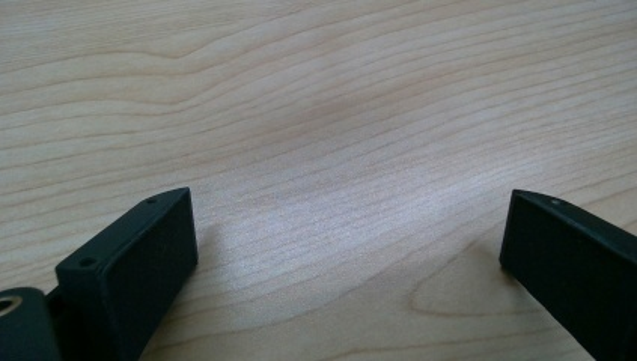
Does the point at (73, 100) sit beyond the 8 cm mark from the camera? Yes
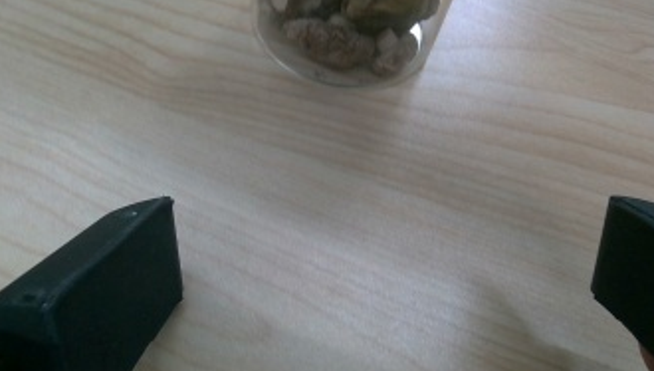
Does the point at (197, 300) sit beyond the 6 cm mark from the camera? Yes
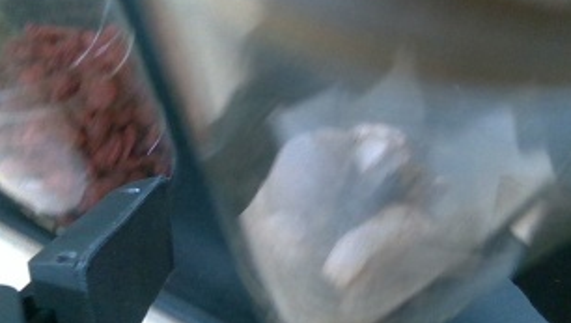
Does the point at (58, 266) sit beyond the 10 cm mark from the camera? No
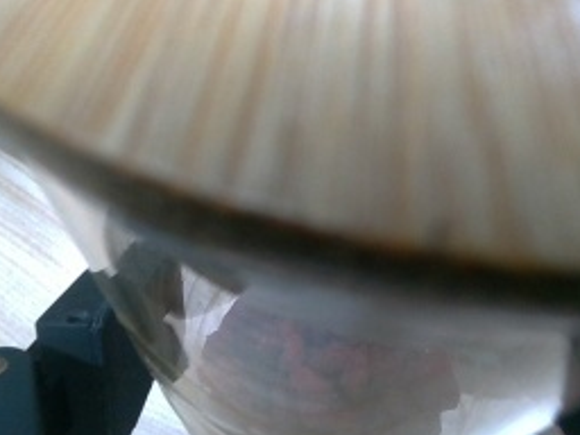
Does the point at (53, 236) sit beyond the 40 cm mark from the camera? No
